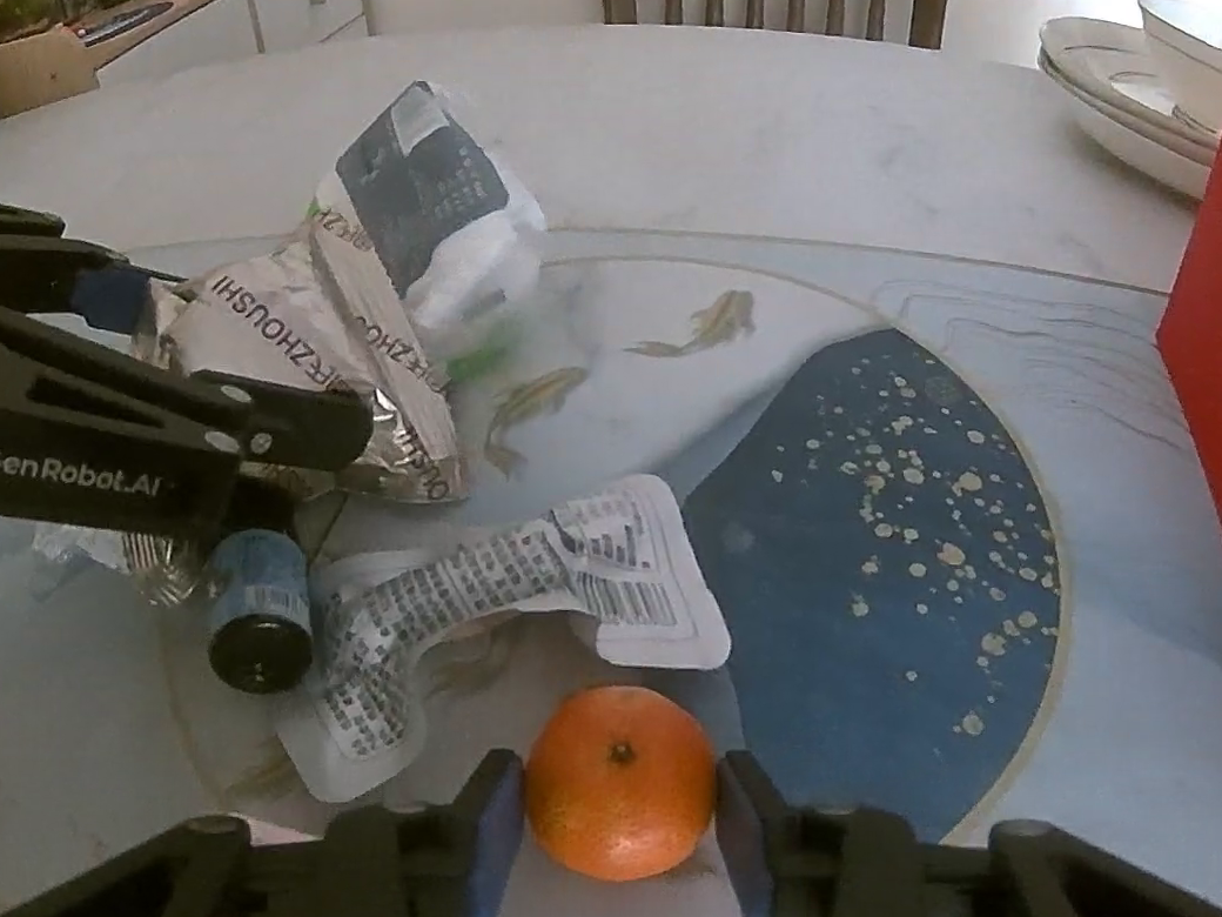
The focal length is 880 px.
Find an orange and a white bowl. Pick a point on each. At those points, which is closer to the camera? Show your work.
Orange: pixel (618, 777), depth ≈ 14.2 cm
White bowl: pixel (1206, 51), depth ≈ 30.1 cm
Compare the depths: 14.2 < 30.1
Answer: orange
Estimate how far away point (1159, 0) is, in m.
0.344
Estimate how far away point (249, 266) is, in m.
0.207
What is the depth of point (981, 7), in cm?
94.8
